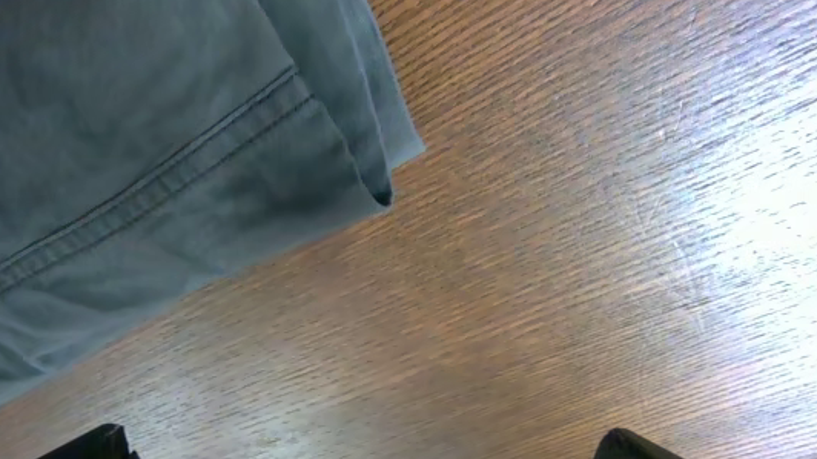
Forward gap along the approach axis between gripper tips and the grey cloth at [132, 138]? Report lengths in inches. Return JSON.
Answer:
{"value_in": 3.2}
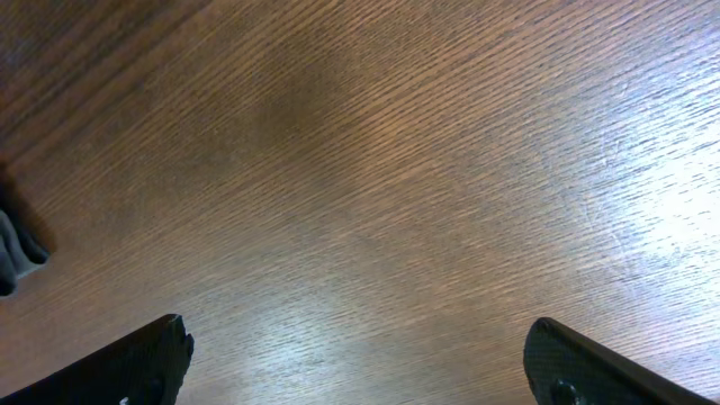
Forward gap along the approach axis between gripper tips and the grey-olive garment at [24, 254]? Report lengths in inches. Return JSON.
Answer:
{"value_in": 5.1}
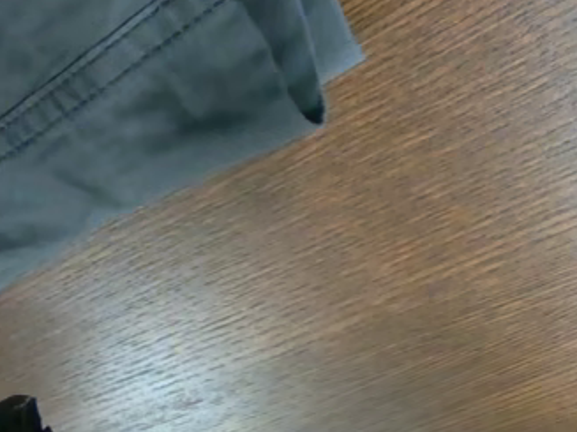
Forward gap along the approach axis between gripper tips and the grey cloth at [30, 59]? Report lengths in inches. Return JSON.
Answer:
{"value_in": 3.1}
